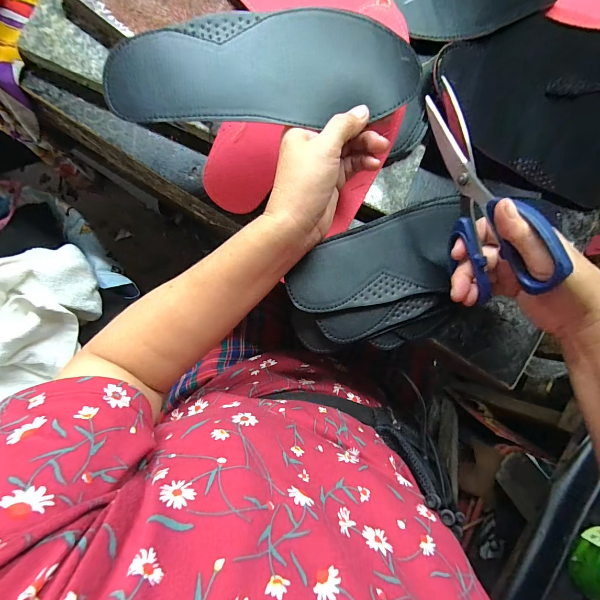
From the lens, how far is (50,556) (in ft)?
0.378

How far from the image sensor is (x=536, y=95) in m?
0.354

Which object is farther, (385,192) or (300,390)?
(300,390)

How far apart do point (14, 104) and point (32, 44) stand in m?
0.071

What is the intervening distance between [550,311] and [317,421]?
0.721 feet

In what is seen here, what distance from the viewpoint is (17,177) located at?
3.063 feet

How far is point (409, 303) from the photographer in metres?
0.322

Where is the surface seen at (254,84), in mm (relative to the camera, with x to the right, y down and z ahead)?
(-36, -168, 246)

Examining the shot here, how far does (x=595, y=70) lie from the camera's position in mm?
379

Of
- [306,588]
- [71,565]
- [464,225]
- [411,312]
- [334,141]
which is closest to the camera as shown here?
[71,565]

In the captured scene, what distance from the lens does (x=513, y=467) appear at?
74.1 cm

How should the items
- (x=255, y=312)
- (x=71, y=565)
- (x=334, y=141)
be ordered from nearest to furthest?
1. (x=71, y=565)
2. (x=334, y=141)
3. (x=255, y=312)

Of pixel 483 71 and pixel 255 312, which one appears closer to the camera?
pixel 483 71

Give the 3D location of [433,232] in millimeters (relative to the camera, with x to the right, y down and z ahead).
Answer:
(138, -69, 321)

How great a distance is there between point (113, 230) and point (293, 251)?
3.291 feet

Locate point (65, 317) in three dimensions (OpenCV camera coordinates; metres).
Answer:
(-0.298, 0.022, 0.382)

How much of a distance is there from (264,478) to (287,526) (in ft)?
0.107

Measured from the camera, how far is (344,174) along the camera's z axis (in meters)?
0.288

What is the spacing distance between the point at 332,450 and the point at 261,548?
0.114 metres

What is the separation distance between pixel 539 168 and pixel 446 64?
16.1 centimetres

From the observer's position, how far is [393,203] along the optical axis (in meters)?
0.329

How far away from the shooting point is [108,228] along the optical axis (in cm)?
102.1

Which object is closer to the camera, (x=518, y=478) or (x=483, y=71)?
(x=483, y=71)
